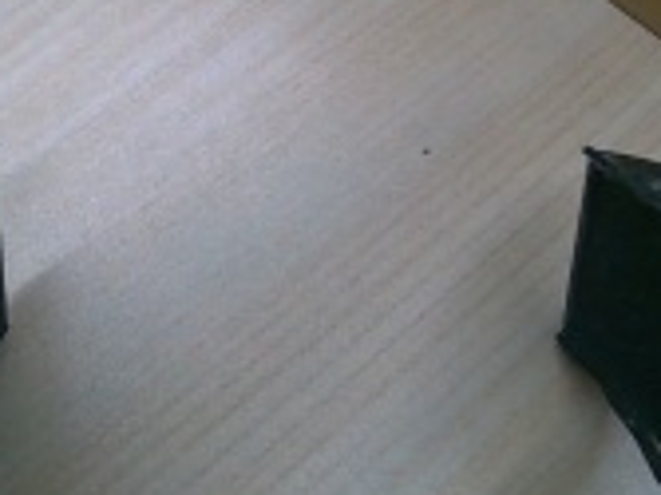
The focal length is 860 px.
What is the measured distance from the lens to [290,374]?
0.11 meters

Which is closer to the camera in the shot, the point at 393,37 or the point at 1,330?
the point at 1,330

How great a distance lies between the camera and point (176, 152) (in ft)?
0.38

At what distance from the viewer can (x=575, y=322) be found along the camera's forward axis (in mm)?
107

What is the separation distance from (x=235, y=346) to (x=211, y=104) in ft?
0.12

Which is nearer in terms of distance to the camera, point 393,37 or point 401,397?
point 401,397

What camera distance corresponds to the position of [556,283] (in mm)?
114

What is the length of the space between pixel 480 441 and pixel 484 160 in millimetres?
38

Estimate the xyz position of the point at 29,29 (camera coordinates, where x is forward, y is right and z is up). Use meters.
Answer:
(0.121, -0.045, 0.032)

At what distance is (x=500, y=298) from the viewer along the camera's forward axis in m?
0.11

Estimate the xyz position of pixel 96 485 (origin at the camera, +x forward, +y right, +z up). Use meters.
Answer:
(0.098, -0.027, -0.027)

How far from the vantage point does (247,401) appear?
0.10 meters

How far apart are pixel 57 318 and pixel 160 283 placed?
0.01 metres

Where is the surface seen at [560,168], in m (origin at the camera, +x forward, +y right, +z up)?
(0.121, 0.031, 0.011)

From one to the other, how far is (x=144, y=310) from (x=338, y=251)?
0.085 ft

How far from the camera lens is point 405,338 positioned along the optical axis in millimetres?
109

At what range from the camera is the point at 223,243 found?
0.365ft

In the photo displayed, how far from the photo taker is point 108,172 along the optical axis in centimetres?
11.3
